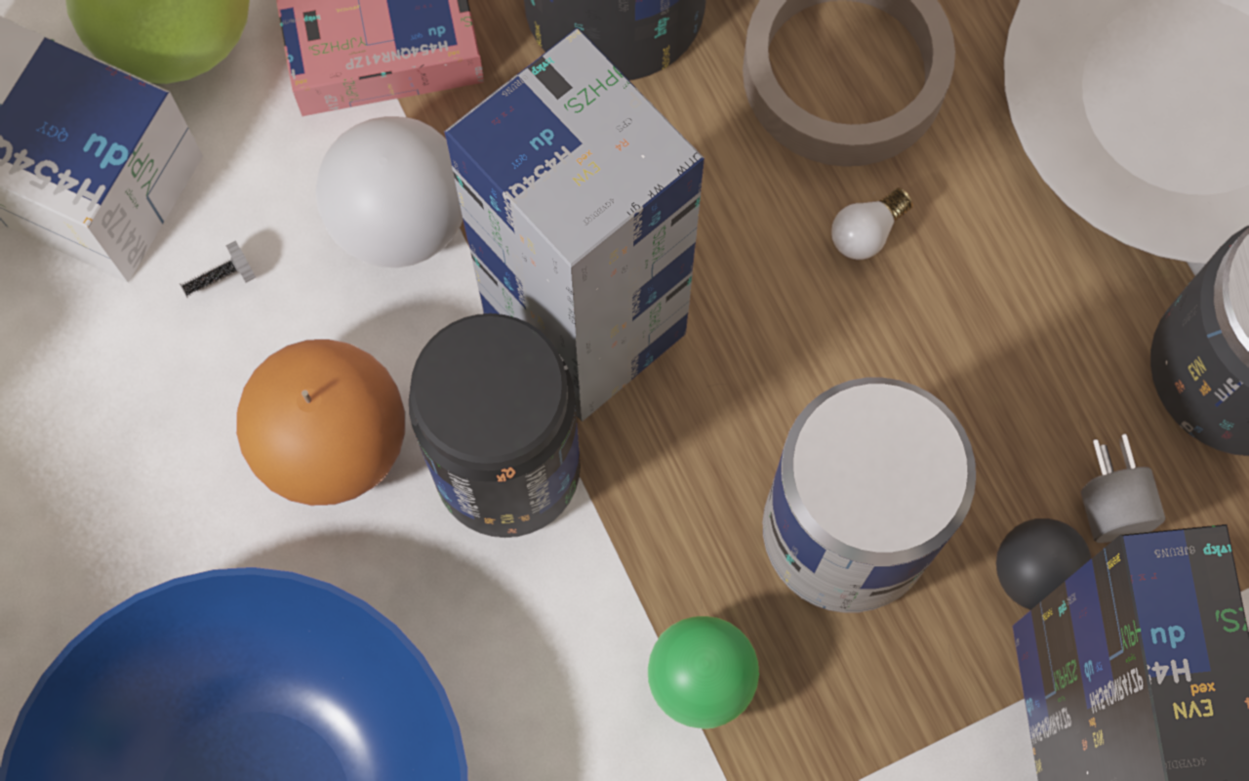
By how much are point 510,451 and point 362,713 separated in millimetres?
156

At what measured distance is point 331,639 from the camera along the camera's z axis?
773mm

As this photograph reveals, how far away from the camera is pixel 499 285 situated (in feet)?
2.51

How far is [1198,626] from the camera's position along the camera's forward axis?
2.023 feet

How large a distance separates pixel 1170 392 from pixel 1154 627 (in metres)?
0.22

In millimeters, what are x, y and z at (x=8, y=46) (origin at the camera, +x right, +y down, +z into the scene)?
(-266, -149, 803)

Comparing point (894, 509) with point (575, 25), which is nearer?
point (894, 509)

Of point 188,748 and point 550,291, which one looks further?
point 188,748

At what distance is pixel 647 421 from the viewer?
826 millimetres

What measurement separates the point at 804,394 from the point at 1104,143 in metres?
0.19

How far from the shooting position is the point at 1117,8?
880 mm

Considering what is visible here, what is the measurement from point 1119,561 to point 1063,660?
100 millimetres

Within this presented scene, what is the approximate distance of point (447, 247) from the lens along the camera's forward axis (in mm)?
850

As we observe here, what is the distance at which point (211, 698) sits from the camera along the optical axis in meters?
0.79

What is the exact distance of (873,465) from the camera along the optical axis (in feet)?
2.32

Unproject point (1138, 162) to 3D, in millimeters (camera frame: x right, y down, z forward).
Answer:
(237, -105, 858)

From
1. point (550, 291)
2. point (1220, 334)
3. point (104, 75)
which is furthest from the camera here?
point (104, 75)
